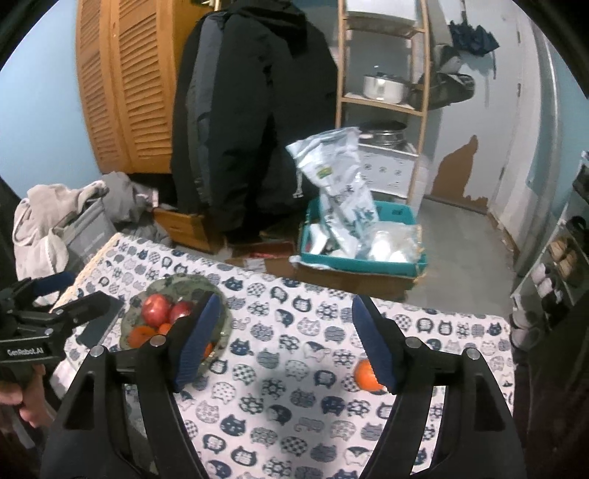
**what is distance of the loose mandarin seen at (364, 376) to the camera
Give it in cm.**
I'd say 29.3 cm.

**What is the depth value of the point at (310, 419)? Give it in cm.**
Maybe 27.5 cm.

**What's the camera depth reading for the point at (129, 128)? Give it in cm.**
Depth: 71.9 cm.

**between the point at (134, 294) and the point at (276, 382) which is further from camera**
The farther one is the point at (134, 294).

